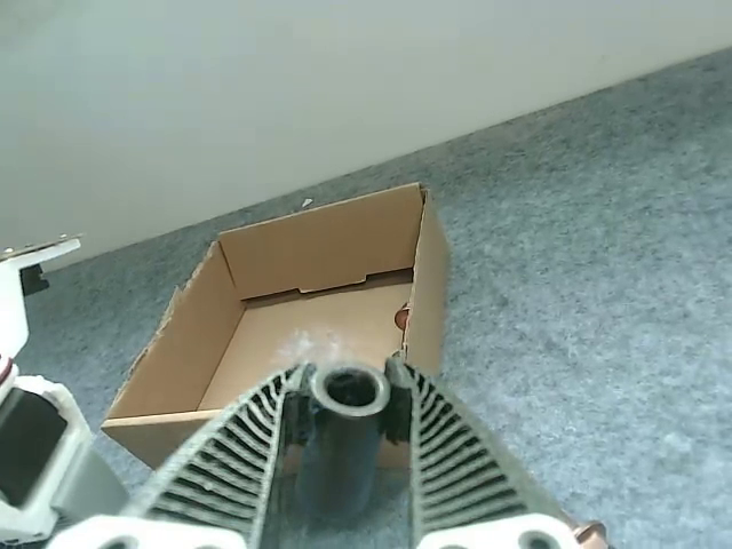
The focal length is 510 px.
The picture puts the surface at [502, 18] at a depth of 15.2 inches.
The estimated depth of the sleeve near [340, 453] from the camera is 4.5 inches.
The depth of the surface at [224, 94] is 17.3 inches.
